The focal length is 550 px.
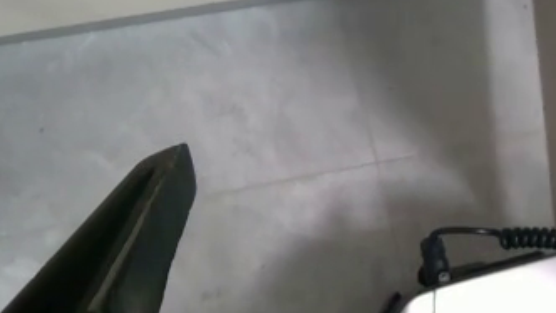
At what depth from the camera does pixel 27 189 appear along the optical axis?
767 millimetres

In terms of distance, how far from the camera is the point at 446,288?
0.488 meters

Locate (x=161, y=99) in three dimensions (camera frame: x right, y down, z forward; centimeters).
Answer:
(-15.7, -7.7, 79.4)

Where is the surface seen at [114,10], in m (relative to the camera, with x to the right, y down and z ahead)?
(-0.191, -0.172, 0.696)

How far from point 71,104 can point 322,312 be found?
1.446 ft

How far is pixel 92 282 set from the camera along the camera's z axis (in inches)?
3.98

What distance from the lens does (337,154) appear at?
2.537 feet

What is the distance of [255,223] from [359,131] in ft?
0.643

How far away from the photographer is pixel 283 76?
2.630 ft

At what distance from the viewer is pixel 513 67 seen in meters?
0.806

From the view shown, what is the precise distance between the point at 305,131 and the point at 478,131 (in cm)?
25.4

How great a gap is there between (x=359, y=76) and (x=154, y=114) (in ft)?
0.959

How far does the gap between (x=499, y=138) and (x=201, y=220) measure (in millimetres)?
443

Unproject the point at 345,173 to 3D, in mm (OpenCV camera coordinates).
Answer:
(96, 24, 766)

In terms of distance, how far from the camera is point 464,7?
828 millimetres

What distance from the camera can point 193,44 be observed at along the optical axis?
2.659ft

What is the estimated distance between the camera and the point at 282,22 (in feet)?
2.685

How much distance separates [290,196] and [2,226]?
370mm
